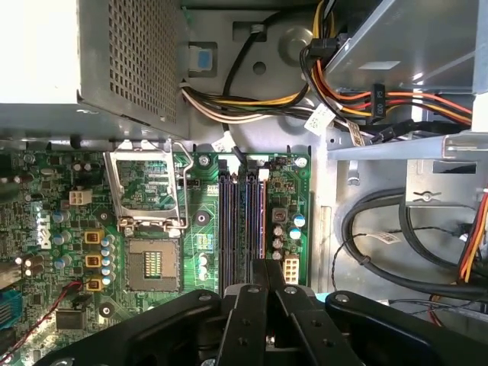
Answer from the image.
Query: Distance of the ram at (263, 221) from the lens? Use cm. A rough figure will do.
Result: roughly 22 centimetres
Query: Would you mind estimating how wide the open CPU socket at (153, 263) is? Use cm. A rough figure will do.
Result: roughly 4 centimetres
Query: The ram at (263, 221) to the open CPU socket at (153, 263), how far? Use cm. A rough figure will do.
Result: roughly 9 centimetres
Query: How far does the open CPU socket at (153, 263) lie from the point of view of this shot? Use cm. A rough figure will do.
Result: roughly 23 centimetres
